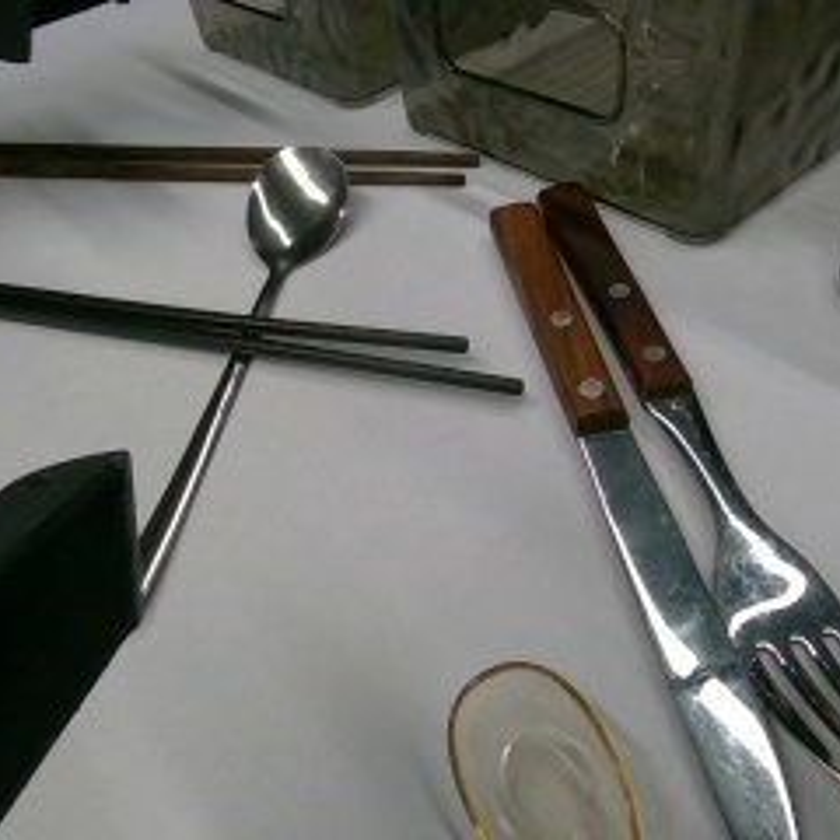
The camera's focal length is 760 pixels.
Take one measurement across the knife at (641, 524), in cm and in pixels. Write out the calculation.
True size: about 1.4 cm
Edges: (613, 536), (671, 512)
Size in pixels = sqrt((671 - 613)^2 + (536 - 512)^2) = 63 px
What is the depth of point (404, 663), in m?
0.152
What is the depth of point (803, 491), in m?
0.166
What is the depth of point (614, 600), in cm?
15.5
